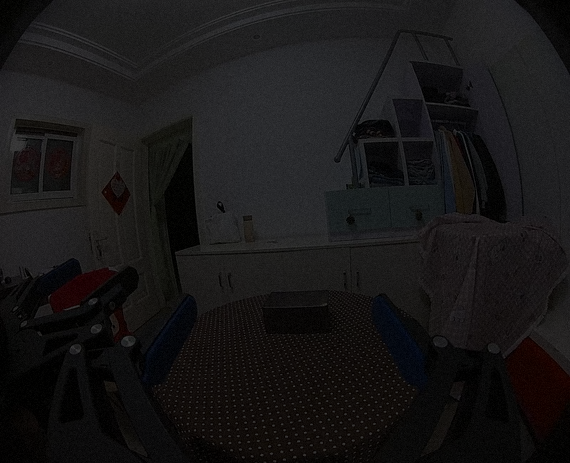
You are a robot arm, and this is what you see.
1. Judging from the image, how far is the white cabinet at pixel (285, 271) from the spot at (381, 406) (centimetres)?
101.8
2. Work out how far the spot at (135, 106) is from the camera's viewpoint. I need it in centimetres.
194.5
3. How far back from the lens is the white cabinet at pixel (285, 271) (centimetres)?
122.0
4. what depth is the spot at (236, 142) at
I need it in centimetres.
170.6
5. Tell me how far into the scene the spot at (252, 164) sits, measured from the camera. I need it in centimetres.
168.4
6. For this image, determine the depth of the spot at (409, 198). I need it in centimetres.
109.6
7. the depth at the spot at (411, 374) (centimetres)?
6.7
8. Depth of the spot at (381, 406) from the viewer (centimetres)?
20.9
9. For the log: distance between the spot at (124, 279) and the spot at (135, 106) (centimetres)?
298.8
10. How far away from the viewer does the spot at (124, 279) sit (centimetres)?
11.9
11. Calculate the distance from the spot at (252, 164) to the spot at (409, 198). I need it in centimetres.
117.3
